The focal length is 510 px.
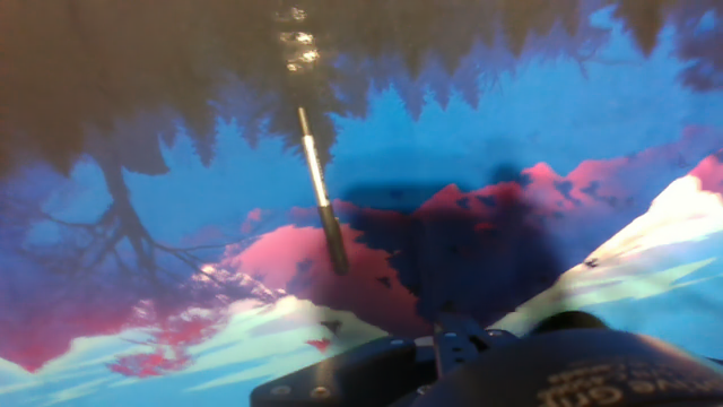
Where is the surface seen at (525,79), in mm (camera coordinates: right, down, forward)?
(126, -101, 410)

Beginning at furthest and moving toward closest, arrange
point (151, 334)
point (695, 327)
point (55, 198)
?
point (695, 327)
point (151, 334)
point (55, 198)

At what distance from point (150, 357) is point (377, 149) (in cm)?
25.8

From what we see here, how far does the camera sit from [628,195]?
433mm

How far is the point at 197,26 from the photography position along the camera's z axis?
1.256 feet

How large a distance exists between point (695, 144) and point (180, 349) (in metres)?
0.465

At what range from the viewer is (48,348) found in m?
0.424

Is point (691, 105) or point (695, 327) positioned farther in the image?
point (695, 327)

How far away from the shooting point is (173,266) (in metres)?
0.418

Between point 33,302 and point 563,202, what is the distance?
1.455 feet

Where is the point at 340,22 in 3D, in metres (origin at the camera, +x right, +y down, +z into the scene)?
(-0.021, -0.140, 0.390)

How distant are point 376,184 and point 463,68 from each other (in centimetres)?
11.5

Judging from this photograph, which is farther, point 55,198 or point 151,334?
point 151,334

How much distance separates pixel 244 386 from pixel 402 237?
18.7 centimetres

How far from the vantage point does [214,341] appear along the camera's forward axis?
0.432 metres

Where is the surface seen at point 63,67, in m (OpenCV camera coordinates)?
(-0.227, -0.103, 0.381)

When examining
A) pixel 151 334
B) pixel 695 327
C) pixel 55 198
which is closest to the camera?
pixel 55 198

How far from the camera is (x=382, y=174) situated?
0.415m

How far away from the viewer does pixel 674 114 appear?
16.70 inches

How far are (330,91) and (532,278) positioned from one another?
233 mm

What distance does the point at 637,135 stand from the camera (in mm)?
425

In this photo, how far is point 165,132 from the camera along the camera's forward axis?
397 mm

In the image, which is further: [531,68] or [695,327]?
[695,327]
